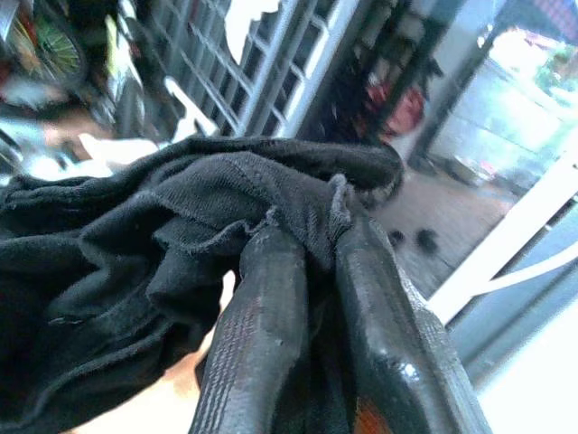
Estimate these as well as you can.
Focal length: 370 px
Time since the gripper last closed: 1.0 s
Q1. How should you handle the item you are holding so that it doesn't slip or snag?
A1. Grip firmly and lift slowly, keeping loose folds clear

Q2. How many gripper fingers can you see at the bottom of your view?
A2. Two

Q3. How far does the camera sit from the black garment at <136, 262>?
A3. About 11.4 centimeters

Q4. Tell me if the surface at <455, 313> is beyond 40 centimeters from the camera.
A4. Yes

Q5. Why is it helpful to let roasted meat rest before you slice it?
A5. Resting helps the meat hold on to its juices, so it stays moist when cut.

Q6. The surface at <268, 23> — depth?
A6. About 99.7 centimeters

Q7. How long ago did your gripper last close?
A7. 1.0 s

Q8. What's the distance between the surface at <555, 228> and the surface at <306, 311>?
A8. About 63.8 centimeters

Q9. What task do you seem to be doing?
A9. Picking up or moving dark fabric

